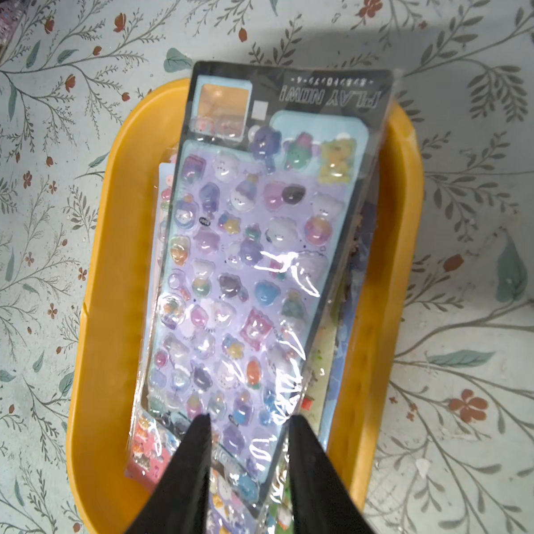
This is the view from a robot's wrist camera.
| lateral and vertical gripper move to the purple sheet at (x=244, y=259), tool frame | left 5 millimeters and up 25 millimeters |
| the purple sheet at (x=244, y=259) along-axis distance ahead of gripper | 66 millimeters |
